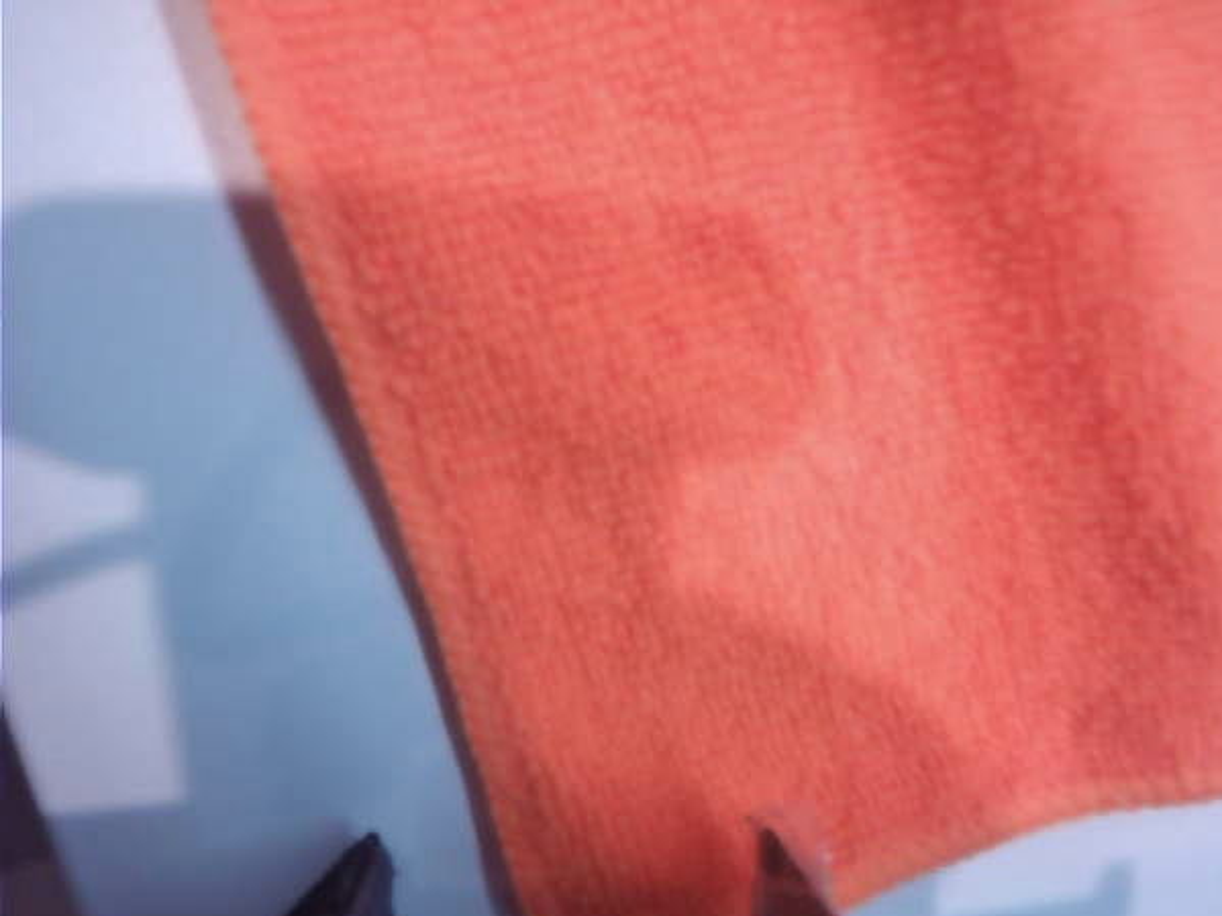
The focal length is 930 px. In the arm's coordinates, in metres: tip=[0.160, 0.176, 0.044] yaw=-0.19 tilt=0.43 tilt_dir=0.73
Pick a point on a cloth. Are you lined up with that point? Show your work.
Cloth: at (817, 451)
Spot straight below the gripper: (563, 797)
Error right in the image: about 0.029 m
Error up in the image: about 0.038 m
Image right, in the arm's axes = (cos(yaw), sin(yaw)) = (cos(-0.19), sin(-0.19)) = (0.982, -0.189)
Image up, in the arm's axes = (-sin(yaw), cos(yaw)) = (0.189, 0.982)
Move = error right * image right + error up * image up = 0.029 * (0.982, -0.189) + 0.038 * (0.189, 0.982) = (0.036, 0.032) m
New position = tip + move = (0.160, 0.176) + (0.036, 0.032) = (0.196, 0.208) m
Distance to move = sqrt(0.036^2 + 0.032^2) = 0.048 m
Lined up (within 0.02 m)? 0.048 >= 0.02, so no
